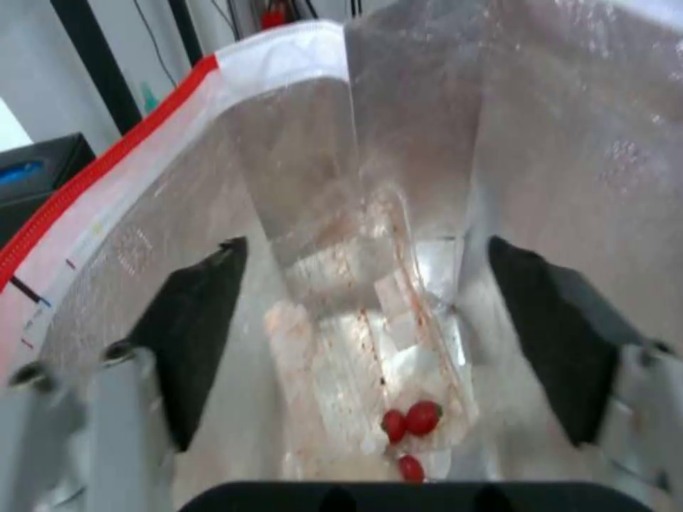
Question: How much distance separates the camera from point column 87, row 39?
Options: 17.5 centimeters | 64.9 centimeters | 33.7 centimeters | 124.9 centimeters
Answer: 64.9 centimeters

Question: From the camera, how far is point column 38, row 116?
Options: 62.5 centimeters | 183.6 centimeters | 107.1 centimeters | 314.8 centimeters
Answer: 62.5 centimeters

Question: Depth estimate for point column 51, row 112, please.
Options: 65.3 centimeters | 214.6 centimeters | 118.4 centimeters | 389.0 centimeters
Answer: 65.3 centimeters

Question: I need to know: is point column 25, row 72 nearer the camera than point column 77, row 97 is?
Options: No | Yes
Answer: Yes

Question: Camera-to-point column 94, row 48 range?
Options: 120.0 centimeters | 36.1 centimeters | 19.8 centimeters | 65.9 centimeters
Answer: 65.9 centimeters

